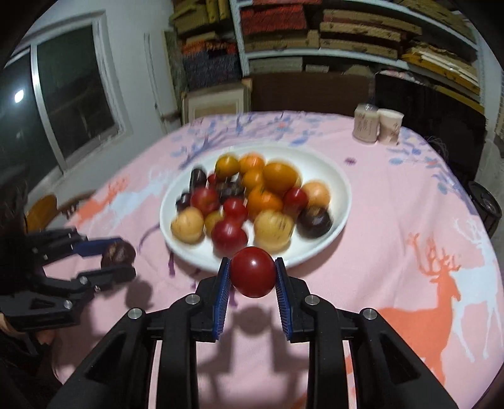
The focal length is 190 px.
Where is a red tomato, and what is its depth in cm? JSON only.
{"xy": [252, 271], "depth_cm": 10.2}
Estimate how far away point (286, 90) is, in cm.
113.3
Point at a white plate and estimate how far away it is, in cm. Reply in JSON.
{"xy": [312, 165], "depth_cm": 29.5}
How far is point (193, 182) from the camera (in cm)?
27.9
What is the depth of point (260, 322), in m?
0.16
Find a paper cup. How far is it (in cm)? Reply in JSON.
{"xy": [391, 120], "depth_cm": 33.9}
